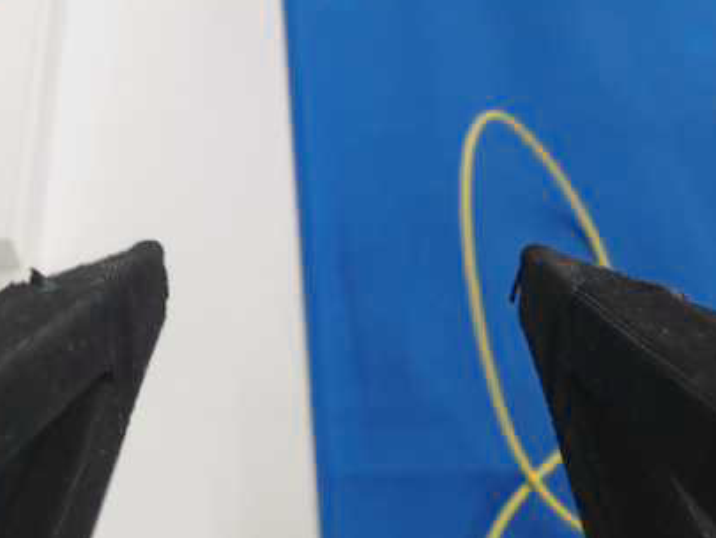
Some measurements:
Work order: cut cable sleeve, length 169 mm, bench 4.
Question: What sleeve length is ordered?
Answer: 169 mm

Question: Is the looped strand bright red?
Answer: No, the looped strand is yellow.

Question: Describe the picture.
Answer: Two black gripper fingers are seen over a blue surface with a thin yellow looped strand on it, next to a white area on the left.

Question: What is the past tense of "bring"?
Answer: The past tense of "bring" is "brought".

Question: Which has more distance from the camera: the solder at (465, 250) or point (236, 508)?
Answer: As for point (236, 508) and the solder at (465, 250), the farther away is the solder at (465, 250).

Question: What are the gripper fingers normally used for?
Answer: Grasping and holding objects

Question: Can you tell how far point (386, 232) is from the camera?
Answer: From the viewpoint of this photo, point (386, 232) is 0.388 m away.

